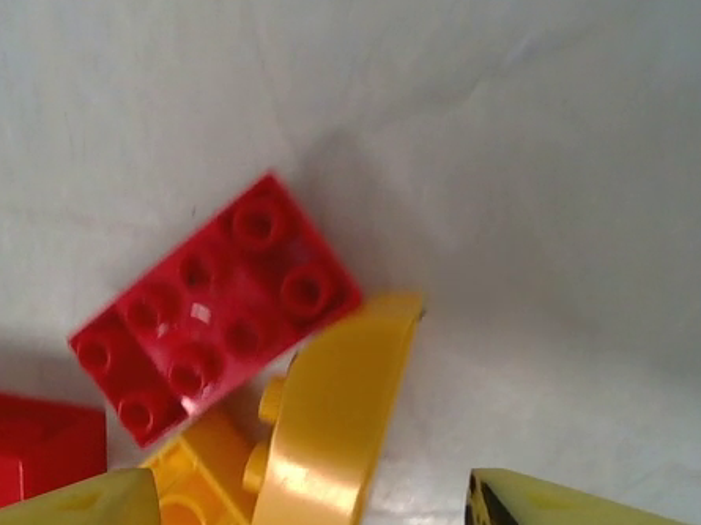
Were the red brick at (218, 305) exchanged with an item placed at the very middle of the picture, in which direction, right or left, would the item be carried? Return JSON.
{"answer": "left"}

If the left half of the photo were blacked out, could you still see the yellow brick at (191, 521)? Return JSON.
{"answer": "no"}

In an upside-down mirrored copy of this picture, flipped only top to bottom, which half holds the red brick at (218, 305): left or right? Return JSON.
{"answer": "left"}

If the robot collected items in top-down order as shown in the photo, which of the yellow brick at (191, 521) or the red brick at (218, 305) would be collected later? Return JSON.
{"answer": "the yellow brick"}

